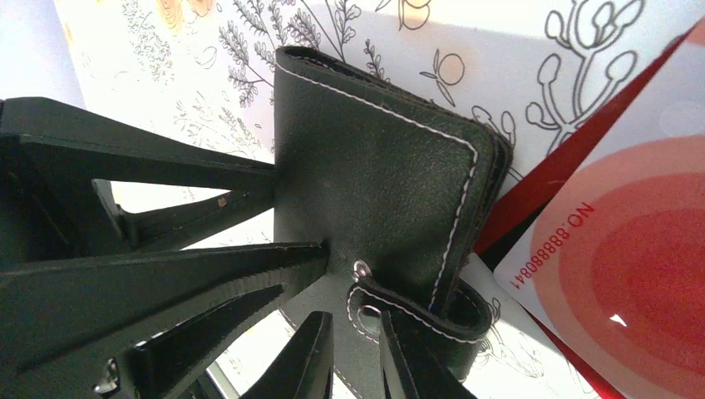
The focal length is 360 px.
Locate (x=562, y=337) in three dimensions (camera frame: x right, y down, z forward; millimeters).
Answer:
(47, 31, 80)

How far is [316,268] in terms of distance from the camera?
0.115 m

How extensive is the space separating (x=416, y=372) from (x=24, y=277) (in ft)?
0.236

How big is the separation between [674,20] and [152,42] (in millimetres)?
246

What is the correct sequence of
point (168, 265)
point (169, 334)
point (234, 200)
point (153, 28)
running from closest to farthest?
point (168, 265), point (169, 334), point (234, 200), point (153, 28)

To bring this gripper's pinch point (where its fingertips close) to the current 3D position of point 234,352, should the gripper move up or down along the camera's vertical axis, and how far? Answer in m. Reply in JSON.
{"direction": "down", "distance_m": 0.089}

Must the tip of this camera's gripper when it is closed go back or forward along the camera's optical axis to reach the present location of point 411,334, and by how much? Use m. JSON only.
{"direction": "back", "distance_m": 0.020}

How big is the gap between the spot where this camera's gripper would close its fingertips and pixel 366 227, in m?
0.027

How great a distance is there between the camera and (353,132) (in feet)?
0.286

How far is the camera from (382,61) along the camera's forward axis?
9.5 cm

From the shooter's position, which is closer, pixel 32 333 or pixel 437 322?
pixel 32 333

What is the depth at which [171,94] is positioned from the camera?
0.219m

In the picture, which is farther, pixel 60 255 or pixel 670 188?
pixel 60 255

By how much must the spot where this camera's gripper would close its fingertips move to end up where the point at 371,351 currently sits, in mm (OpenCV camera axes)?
(3, 12, 15)

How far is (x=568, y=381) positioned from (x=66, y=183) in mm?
141

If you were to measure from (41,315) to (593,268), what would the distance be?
104mm

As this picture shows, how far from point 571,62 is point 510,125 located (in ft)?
0.052

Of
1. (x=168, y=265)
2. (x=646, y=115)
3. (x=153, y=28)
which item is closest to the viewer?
(x=646, y=115)

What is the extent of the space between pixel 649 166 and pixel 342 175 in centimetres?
6.4

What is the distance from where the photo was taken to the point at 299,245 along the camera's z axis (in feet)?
0.357

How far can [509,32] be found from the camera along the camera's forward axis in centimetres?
7.0

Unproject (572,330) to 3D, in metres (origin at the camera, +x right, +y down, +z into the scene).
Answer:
(0.048, 0.028, 0.078)

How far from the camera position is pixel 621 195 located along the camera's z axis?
0.210 feet

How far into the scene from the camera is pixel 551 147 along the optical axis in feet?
0.234

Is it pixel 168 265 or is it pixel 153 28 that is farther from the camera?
pixel 153 28

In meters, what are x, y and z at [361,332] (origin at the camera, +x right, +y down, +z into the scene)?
(0.002, 0.040, 0.109)

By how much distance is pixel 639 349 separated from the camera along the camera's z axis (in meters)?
0.069
